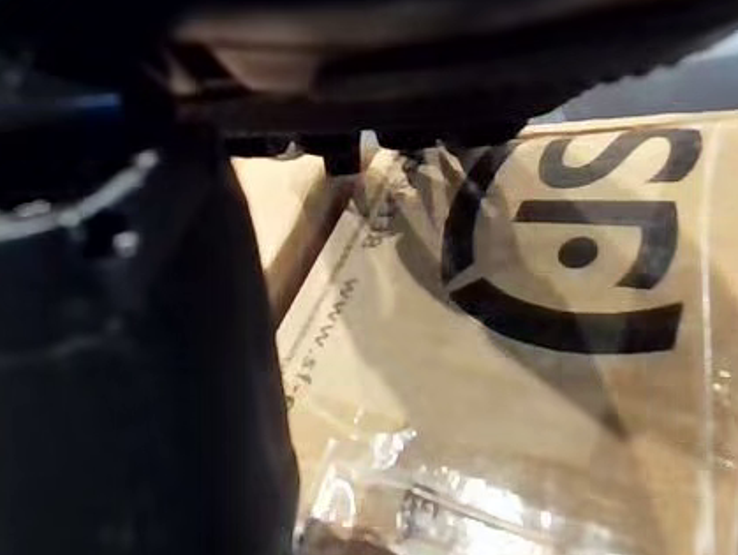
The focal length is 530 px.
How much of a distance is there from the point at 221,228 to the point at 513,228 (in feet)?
0.288

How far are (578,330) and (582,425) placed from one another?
0.018 meters

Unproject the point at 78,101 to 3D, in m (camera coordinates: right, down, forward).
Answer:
(-0.027, -0.016, 0.046)

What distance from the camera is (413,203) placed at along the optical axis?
0.456 feet

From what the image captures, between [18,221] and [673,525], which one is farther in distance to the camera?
[673,525]

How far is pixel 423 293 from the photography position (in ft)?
0.407

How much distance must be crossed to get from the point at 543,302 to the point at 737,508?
45 mm

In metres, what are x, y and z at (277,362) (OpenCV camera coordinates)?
(-0.010, 0.010, 0.060)

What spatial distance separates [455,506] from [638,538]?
1.10 inches

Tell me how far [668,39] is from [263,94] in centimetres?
4.2

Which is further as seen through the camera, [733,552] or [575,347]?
[575,347]

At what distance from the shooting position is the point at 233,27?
1.84 inches

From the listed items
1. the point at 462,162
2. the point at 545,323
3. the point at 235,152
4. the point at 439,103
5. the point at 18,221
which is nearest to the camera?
the point at 18,221

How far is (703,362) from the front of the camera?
0.095 meters

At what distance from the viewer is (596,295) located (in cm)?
10.8

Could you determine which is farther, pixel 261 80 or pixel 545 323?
pixel 545 323

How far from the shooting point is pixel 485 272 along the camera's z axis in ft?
0.395

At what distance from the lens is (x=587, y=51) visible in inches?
2.19

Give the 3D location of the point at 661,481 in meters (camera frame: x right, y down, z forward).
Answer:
(0.044, 0.031, 0.086)

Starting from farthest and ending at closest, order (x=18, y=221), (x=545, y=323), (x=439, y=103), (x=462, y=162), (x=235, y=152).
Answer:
(x=462, y=162) > (x=545, y=323) > (x=235, y=152) > (x=439, y=103) > (x=18, y=221)

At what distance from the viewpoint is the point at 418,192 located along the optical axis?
0.140 meters

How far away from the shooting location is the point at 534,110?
6.9 cm

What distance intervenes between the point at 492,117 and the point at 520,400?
0.056 m
